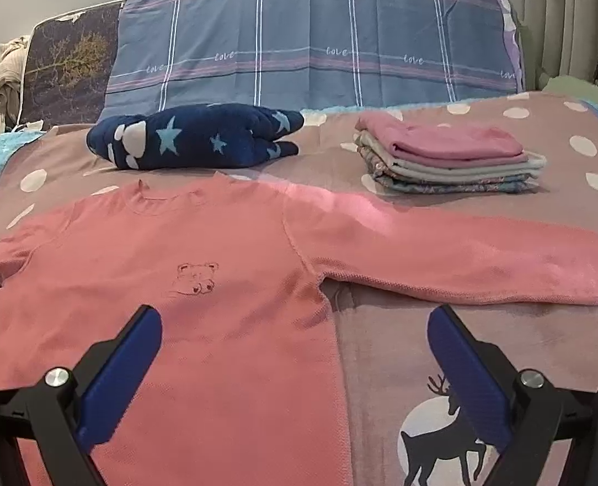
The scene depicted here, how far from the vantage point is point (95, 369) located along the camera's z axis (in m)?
0.073

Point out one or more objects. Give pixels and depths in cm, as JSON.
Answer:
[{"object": "mauve polka-dot bedspread", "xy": [569, 348], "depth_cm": 19.5}]

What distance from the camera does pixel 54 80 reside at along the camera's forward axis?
3.040 feet

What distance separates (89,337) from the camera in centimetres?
24.4

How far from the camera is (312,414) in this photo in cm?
20.1

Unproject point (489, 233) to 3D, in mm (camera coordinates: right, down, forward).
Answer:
(192, -5, 304)

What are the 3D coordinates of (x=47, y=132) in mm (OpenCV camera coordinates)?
(-637, -261, 648)

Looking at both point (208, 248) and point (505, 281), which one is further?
point (208, 248)

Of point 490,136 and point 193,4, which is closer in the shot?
point 490,136

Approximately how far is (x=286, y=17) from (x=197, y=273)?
3.111 ft

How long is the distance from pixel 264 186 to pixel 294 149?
7.23 inches

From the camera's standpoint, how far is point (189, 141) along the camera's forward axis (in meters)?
0.449

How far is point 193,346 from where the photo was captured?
9.57 inches

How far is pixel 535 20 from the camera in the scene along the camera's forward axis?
94.8cm

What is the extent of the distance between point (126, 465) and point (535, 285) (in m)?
0.344

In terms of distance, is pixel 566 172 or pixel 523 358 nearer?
pixel 523 358

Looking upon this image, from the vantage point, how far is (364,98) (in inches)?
36.11
